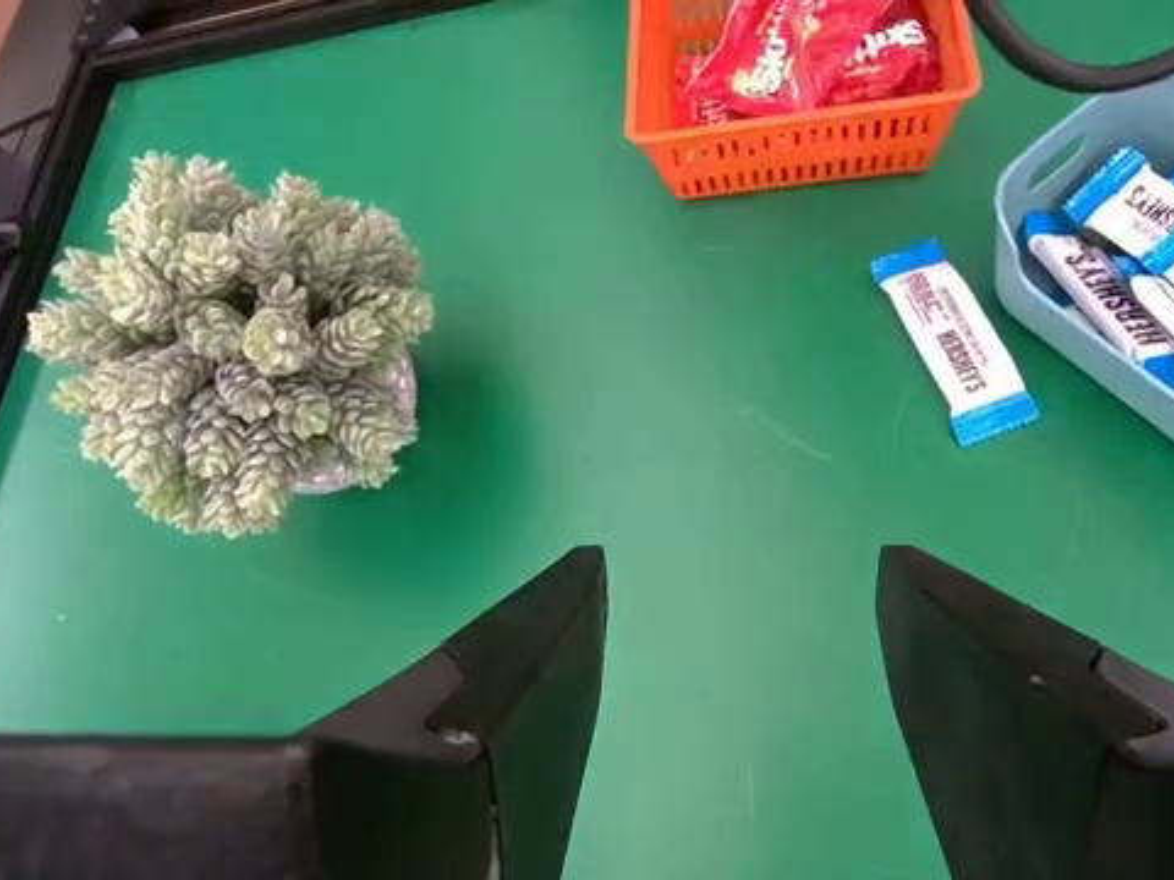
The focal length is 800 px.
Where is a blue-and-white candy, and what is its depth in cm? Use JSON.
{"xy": [952, 341], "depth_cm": 33.4}
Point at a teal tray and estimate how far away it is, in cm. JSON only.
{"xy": [1096, 348], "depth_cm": 29.9}
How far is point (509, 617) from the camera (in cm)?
8.1
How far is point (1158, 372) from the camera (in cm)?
29.7
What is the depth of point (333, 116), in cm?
49.4
